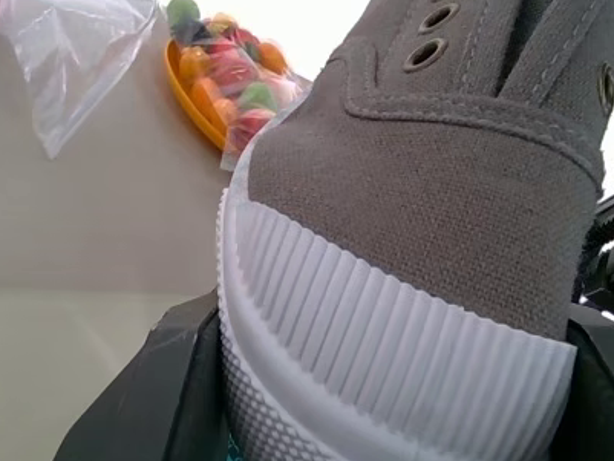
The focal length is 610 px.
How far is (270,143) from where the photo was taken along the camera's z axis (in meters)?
0.086

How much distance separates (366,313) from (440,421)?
0.049ft

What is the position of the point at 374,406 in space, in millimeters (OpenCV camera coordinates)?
(8, 20, 67)

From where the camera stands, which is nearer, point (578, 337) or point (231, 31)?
point (578, 337)

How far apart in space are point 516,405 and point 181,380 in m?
0.039

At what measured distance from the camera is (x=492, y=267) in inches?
2.74

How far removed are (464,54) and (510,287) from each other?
0.035 meters

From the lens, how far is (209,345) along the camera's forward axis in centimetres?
8.0

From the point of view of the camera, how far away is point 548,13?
8.7 centimetres

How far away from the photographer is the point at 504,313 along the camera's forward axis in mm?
69

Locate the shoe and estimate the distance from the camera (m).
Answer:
[435, 205], 0.073 m

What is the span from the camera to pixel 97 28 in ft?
1.460

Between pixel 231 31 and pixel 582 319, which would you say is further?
pixel 231 31

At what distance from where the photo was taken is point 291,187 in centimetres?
7.7

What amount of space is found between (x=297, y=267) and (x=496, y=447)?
0.104ft

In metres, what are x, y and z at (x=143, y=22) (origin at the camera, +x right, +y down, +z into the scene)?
(-0.127, -0.161, 0.485)

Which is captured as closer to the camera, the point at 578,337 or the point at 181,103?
the point at 578,337

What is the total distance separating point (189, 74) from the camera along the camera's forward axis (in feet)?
1.709
